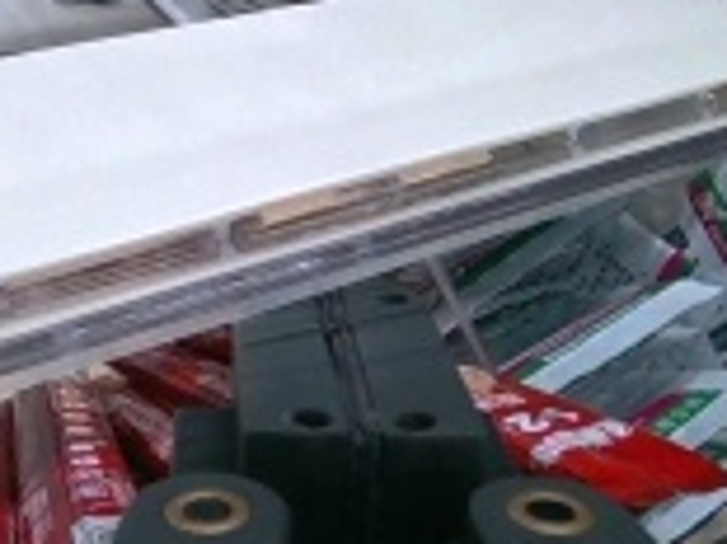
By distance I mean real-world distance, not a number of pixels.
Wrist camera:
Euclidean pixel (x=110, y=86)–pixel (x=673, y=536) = 0.145 meters.
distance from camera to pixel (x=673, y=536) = 0.208 meters.
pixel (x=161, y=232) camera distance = 0.170 meters.
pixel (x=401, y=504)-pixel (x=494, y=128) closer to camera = Pixel (x=401, y=504).
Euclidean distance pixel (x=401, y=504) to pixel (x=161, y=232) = 0.093 meters.
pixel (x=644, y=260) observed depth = 0.258 meters.
